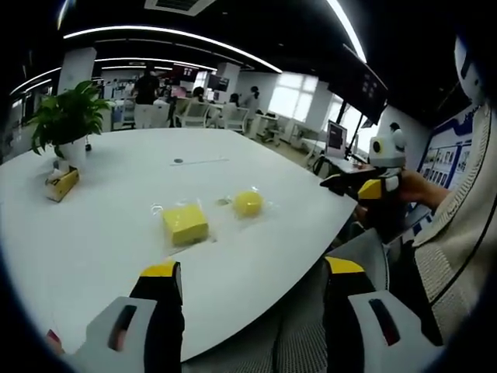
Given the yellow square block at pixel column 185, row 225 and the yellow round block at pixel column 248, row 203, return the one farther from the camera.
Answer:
The yellow round block is further.
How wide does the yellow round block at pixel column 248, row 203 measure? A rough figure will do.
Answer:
roughly 9 centimetres
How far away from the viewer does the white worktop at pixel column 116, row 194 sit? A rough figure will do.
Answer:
35 centimetres from the camera.
